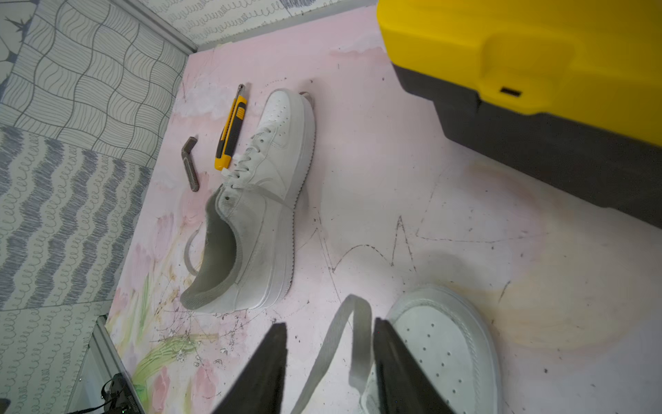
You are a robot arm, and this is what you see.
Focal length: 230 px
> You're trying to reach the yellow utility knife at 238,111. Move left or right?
left
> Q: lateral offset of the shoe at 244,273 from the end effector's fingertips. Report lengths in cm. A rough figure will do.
left by 9 centimetres
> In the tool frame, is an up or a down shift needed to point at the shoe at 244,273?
down
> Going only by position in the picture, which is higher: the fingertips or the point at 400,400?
the fingertips
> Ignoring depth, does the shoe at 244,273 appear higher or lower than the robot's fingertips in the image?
higher
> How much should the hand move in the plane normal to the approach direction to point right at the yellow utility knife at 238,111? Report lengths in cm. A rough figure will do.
left by 17 centimetres, then up by 4 centimetres
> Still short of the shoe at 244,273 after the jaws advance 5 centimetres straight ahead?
yes
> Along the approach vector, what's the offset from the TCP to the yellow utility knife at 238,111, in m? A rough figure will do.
0.39 metres
